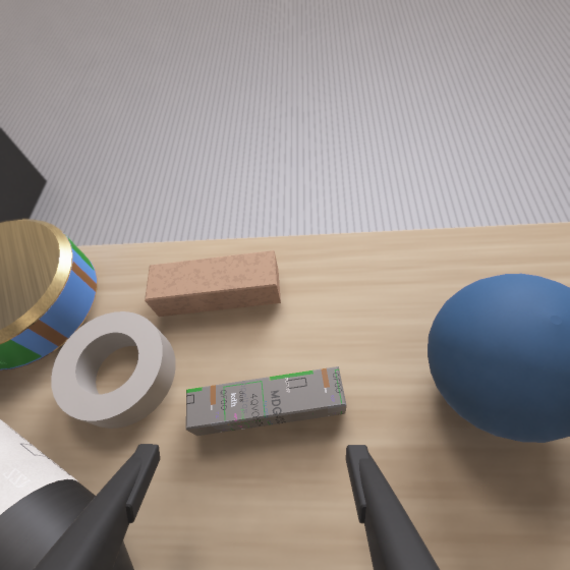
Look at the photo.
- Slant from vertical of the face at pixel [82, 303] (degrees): 0 deg
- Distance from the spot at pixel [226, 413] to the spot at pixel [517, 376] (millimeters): 116 mm
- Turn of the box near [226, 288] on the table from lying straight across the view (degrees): 4 deg
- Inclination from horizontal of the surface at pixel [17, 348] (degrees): 90 deg
